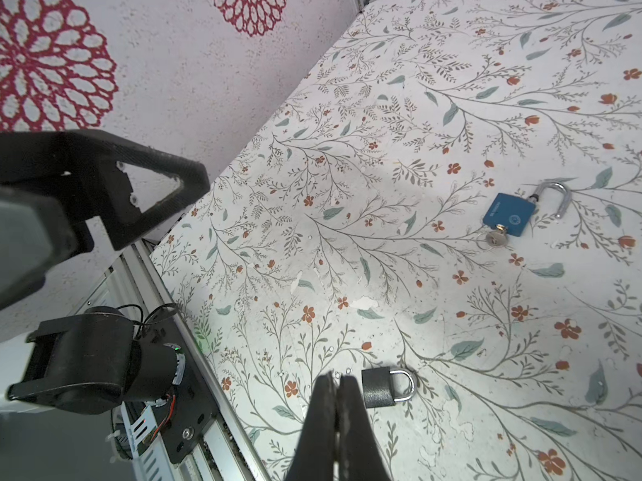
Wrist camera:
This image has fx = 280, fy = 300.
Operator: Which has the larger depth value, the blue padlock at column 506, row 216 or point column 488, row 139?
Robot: Point column 488, row 139
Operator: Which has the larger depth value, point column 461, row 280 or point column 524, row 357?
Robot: Point column 461, row 280
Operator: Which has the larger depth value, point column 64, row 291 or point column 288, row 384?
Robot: Point column 64, row 291
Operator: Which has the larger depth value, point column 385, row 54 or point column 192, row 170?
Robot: Point column 385, row 54
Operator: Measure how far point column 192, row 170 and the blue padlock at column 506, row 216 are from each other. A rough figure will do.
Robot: 29 centimeters
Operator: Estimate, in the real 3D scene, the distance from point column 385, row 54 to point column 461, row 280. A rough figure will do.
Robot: 43 centimeters
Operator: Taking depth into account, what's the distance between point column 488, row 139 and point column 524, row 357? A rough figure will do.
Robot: 24 centimeters
